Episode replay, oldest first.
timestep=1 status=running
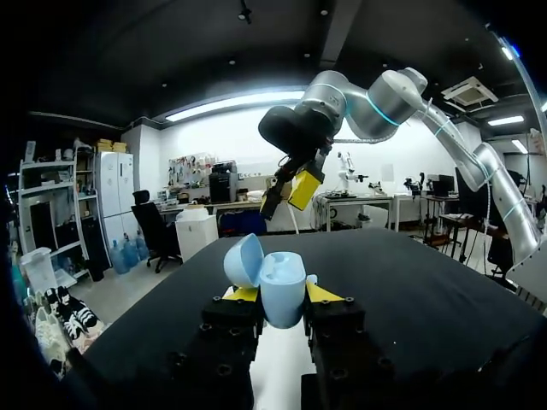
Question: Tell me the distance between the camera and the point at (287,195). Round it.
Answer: 2.5 m

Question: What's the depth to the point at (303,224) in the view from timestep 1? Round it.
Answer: 3.1 m

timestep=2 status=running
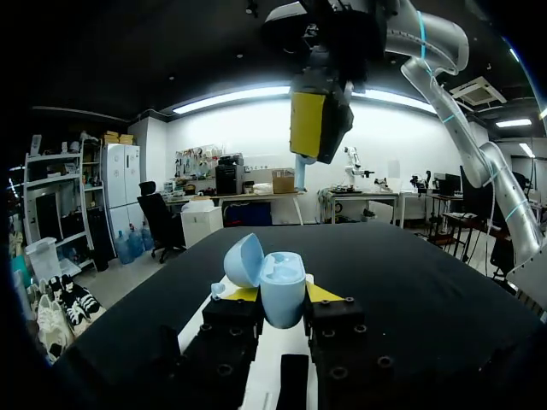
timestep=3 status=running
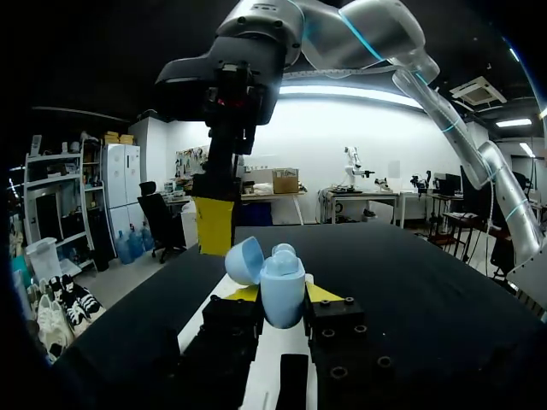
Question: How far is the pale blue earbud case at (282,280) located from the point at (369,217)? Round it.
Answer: 3.0 m

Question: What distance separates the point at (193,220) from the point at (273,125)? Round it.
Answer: 2.1 m

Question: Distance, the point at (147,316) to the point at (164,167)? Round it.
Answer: 4.0 m

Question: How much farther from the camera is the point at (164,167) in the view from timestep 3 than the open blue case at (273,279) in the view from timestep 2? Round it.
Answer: 3.0 m

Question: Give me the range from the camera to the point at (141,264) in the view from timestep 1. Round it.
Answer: 2.1 m

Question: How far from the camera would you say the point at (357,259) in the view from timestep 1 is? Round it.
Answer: 0.4 m

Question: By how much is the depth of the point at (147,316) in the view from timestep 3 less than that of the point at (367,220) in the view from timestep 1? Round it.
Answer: 2.6 m

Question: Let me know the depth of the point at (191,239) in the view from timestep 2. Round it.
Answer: 2.1 m

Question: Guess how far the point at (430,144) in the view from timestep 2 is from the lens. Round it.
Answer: 2.6 m

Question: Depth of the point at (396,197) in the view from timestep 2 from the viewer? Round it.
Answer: 2.2 m

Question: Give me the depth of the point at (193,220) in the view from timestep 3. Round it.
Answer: 2.0 m

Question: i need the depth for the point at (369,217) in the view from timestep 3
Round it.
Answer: 2.8 m

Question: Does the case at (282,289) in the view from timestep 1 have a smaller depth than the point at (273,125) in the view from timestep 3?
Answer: yep

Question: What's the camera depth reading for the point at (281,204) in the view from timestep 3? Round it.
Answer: 3.1 m

